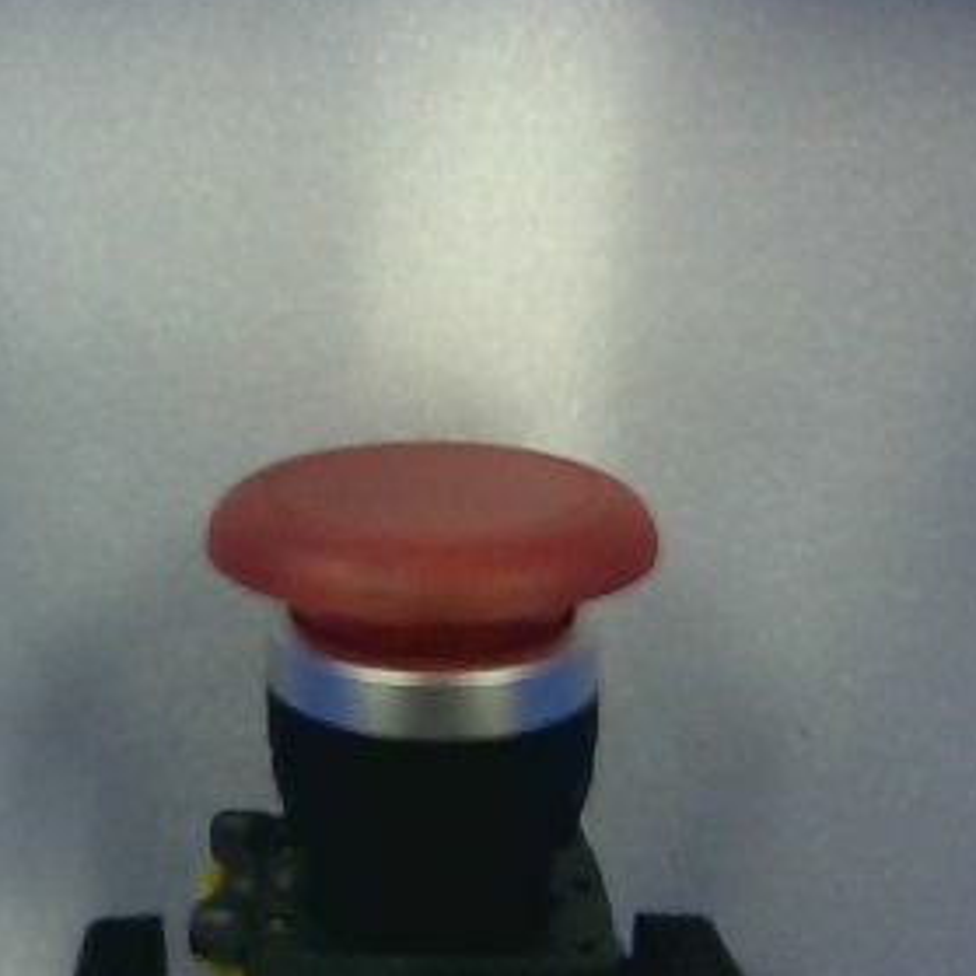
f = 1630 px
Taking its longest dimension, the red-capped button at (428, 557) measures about 1.6 inches.
